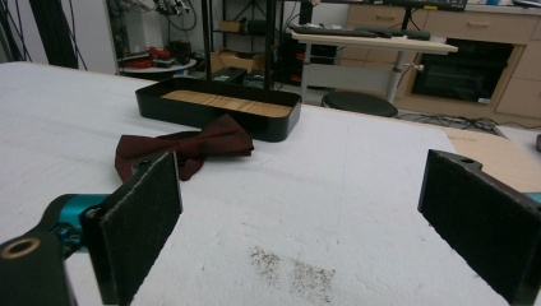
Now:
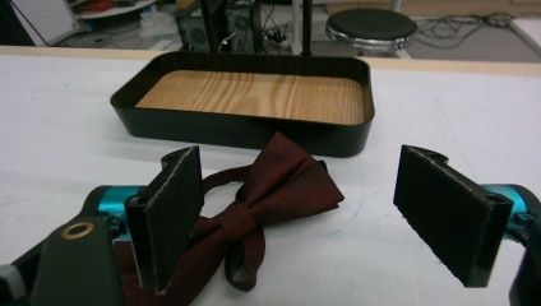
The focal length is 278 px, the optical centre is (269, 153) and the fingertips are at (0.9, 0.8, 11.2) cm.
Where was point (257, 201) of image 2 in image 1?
[202, 138]
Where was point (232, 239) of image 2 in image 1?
[183, 153]
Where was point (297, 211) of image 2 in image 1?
[223, 147]
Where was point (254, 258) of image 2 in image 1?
[192, 168]
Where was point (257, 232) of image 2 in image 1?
[198, 158]
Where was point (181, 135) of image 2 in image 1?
[172, 119]
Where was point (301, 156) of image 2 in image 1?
[237, 127]
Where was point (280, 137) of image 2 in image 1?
[227, 116]
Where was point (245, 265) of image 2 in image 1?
[185, 166]
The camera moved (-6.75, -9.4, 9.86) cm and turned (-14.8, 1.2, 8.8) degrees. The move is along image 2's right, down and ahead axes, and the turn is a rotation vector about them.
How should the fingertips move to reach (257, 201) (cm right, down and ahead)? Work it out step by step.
Match in image 1: (202, 138)
Lens distortion: small
With the camera's turn undone = (202, 138) rotated by (14.8, -1.2, -8.8) degrees = (185, 75)
Parallax in y = 75 - 201 = -126 px
Pixels from centre = 75 - 153 = -78 px
Depth = (focal length × move down - pixels from centre × move ahead) / parallax = (278 × (-9.4) - (-78) × 9.86) / (-126) = (-2613.2 - (-769.08)) / (-126) = -1844.12 / (-126) = 14.6 cm
Right of the camera = (x - centre x) × depth / focal length = (257 - 269) × 14.6 / 278 = -0.6 cm
Down from the camera = (y - centre y) × depth / focal length = (201 - 153) × 14.6 / 278 = 2.5 cm
Offset = (right, down, depth) - fingertips = (-0.6, 2.5, 14.6) - (0.9, 0.8, 11.2) = (-1.5, 1.7, 3.4) cm
Between the fingers? no
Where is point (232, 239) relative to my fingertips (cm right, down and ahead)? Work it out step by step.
Match in image 1: (183, 153)
Lens distortion: small
With the camera's turn undone = (183, 153) rotated by (14.8, -1.2, -8.8) degrees = (169, 94)
Parallax in y = 94 - 239 = -145 px
Pixels from centre = 94 - 153 = -59 px
Depth = (focal length × move down - pixels from centre × move ahead) / parallax = (278 × (-9.4) - (-59) × 9.86) / (-145) = (-2613.2 - (-581.74)) / (-145) = -2031.46 / (-145) = 14.0 cm
Right of the camera = (x - centre x) × depth / focal length = (232 - 269) × 14.0 / 278 = -1.9 cm
Down from the camera = (y - centre y) × depth / focal length = (239 - 153) × 14.0 / 278 = 4.3 cm
Offset = (right, down, depth) - fingertips = (-1.9, 4.3, 14.0) - (0.9, 0.8, 11.2) = (-2.8, 3.5, 2.8) cm
Between the fingers? no
